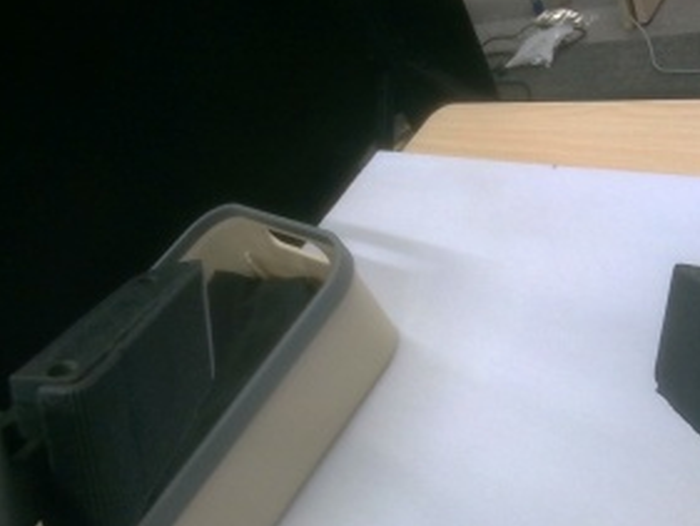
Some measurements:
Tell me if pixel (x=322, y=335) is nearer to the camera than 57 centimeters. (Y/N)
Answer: Y
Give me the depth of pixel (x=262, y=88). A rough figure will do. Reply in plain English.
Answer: Approximately 124 centimeters.
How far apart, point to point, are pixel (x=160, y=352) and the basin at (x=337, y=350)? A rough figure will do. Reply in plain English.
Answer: Around 25 centimeters.
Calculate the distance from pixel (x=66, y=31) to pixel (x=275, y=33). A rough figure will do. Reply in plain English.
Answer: Looks like 43 centimeters.
